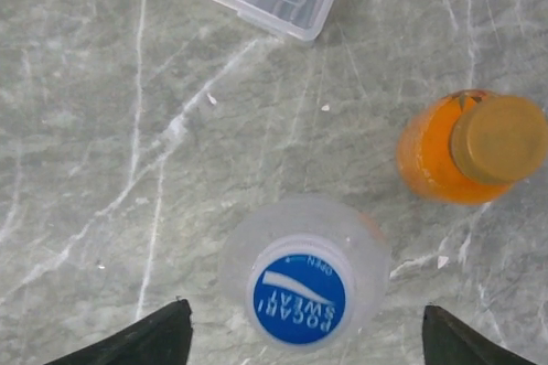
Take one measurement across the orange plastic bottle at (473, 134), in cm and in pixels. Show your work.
Actual size ≈ 5.8 cm
Edge pixels: (473, 90), (473, 203)
Size in the image = 203 - 90 = 113 px
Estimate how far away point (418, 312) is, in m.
0.345
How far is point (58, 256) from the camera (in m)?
0.333
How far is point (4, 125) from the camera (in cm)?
32.2
